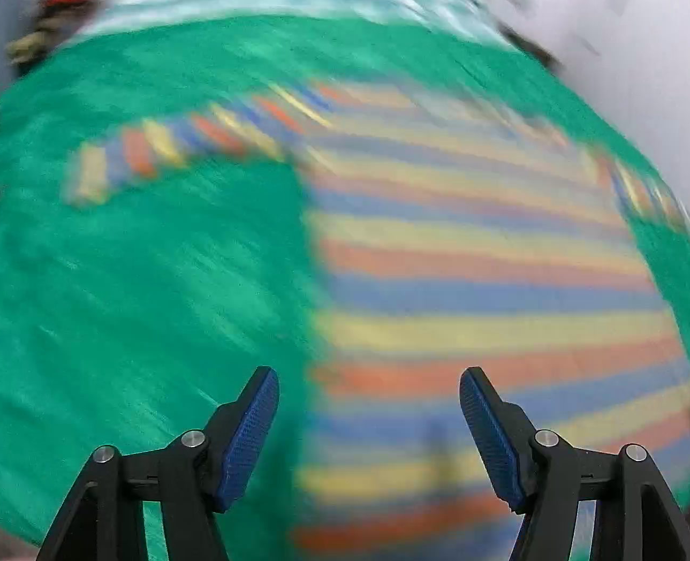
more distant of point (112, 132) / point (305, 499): point (112, 132)
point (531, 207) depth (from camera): 28.8 cm
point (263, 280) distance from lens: 20.5 cm
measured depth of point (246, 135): 29.2 cm
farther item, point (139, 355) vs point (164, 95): point (164, 95)
